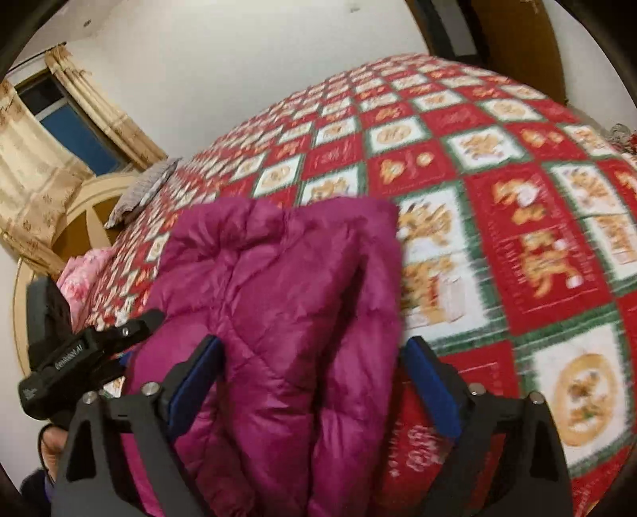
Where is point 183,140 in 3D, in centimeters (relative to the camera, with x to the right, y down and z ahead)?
(-116.5, -117.9, 174.8)

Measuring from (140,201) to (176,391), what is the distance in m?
1.586

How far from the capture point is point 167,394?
2.71 inches

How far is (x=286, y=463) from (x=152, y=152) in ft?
7.589

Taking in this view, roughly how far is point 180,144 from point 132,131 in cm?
49.8

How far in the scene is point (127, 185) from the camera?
1.386 metres

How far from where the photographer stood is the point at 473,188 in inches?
6.99

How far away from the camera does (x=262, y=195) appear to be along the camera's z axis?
1.213ft

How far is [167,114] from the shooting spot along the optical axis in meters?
1.526

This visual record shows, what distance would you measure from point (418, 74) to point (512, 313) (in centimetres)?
64.5

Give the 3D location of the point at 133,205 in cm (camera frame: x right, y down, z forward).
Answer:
(-109.2, -40.2, 116.0)

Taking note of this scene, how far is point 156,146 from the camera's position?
64.17 inches

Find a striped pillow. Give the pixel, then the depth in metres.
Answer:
(147, 186), 1.257 metres

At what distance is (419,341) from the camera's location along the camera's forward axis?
4.19 inches

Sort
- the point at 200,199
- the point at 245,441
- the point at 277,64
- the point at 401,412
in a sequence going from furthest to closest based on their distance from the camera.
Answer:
the point at 277,64 → the point at 200,199 → the point at 401,412 → the point at 245,441

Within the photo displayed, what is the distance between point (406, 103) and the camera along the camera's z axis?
0.348 meters

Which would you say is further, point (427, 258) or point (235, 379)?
point (427, 258)

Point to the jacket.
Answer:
[279, 302]

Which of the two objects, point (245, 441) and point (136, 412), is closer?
point (136, 412)
